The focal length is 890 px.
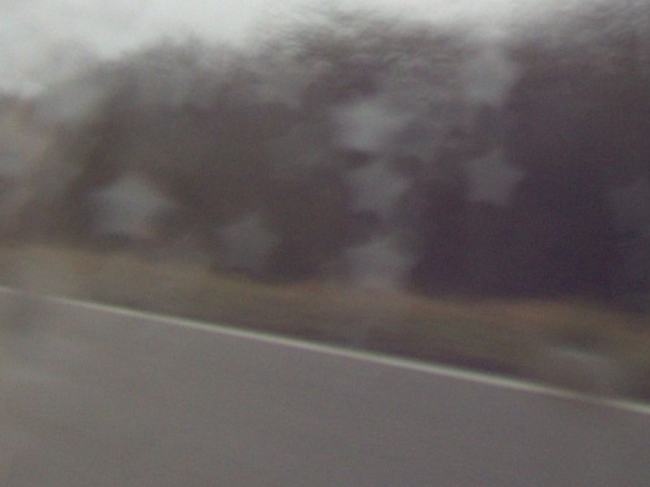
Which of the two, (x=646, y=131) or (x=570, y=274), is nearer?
(x=646, y=131)

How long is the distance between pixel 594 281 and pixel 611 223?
1.53 metres

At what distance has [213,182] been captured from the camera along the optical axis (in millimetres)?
17087

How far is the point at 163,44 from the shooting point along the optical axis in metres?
26.4

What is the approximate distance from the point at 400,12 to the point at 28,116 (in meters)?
12.1

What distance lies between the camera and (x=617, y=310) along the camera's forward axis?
11926mm

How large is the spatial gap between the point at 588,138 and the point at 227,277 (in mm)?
5530

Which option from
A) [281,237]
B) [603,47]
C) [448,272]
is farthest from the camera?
[281,237]

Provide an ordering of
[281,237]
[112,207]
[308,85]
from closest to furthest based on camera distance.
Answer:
[281,237], [308,85], [112,207]

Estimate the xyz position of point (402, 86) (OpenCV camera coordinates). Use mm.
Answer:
(1533, -2995, 17222)

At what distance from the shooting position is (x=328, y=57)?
16930 millimetres

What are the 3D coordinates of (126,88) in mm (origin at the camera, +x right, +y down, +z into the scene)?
(-4287, -3324, 19942)

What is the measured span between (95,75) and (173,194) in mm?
7178

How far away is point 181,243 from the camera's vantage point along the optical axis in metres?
17.2

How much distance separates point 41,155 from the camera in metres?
23.0

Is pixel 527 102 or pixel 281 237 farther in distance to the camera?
pixel 281 237

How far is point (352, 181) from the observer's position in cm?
1407

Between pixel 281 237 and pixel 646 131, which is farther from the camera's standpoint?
pixel 281 237

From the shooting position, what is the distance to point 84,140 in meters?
21.3

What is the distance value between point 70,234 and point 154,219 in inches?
116

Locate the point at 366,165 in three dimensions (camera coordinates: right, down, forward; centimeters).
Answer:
(65, -118, 1383)

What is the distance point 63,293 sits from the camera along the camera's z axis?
11.4 m

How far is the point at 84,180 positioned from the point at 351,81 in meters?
7.45
